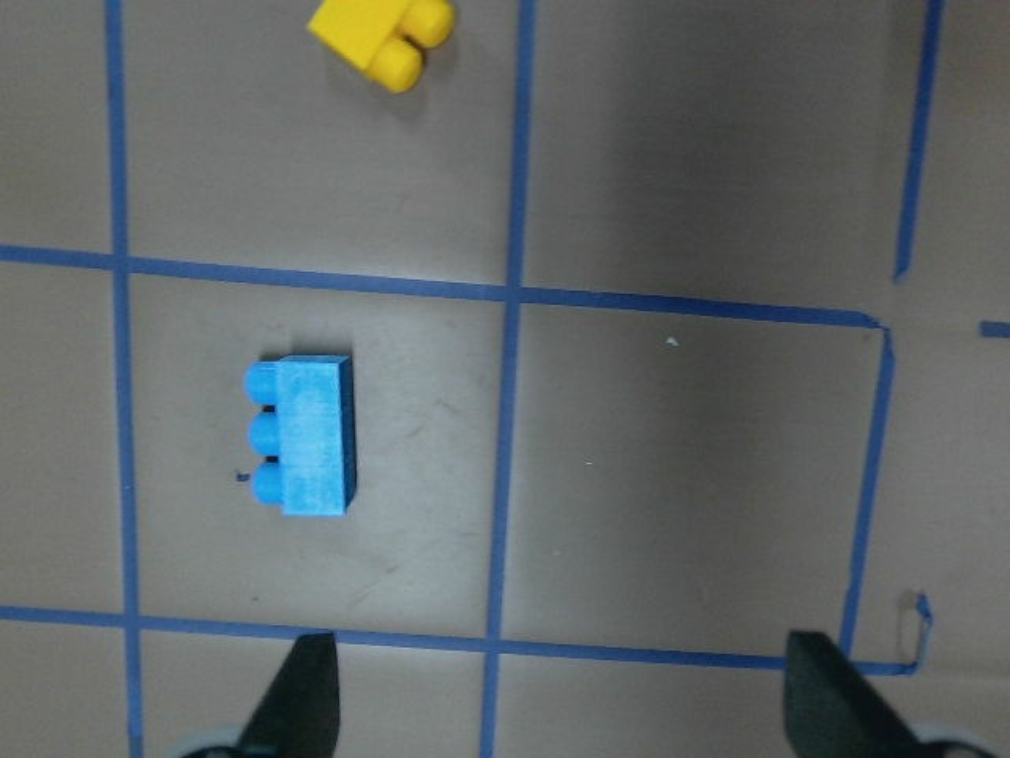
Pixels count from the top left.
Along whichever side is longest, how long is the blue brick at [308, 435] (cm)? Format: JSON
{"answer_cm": 10}
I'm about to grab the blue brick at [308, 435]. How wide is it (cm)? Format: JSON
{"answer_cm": 6}
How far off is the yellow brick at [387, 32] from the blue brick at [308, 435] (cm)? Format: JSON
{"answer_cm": 23}
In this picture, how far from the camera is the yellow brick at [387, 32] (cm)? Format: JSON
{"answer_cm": 40}
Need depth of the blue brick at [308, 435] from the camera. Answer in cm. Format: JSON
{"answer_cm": 43}
